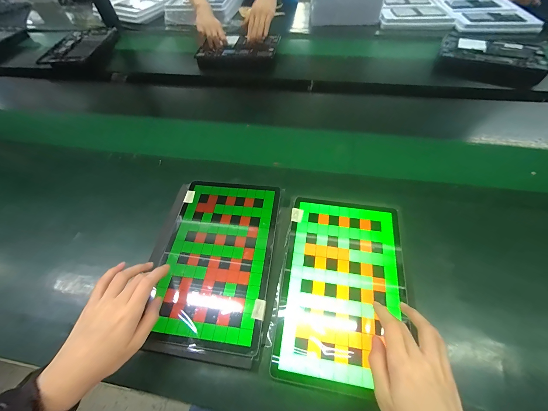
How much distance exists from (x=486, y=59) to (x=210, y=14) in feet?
2.752

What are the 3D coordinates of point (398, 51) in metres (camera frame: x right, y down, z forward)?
(0.443, -0.548, 0.830)

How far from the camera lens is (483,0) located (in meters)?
0.860

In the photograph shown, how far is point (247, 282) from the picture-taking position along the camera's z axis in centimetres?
33.4

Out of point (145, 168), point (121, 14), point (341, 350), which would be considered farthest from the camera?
point (121, 14)

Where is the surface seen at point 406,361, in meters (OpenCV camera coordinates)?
(0.123, 0.146, 0.218)

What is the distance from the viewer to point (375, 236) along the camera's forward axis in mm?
358

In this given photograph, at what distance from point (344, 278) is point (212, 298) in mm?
187

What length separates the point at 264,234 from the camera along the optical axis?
368 mm

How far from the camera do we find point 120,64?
0.900 m

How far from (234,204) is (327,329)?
0.768ft

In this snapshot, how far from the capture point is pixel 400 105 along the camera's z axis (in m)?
0.685

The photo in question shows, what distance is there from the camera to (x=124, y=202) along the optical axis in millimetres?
460

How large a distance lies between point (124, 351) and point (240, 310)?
0.440 ft

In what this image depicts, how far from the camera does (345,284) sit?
0.325m

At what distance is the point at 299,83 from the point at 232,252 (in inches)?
20.06

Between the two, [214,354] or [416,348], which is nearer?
[416,348]

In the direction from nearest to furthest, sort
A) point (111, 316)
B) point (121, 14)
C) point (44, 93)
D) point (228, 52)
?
point (111, 316), point (228, 52), point (44, 93), point (121, 14)

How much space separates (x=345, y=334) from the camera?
294 millimetres

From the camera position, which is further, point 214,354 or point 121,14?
point 121,14

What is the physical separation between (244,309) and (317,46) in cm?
104.6

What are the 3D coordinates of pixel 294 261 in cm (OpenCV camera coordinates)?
(3.1, 8.3, 34.5)
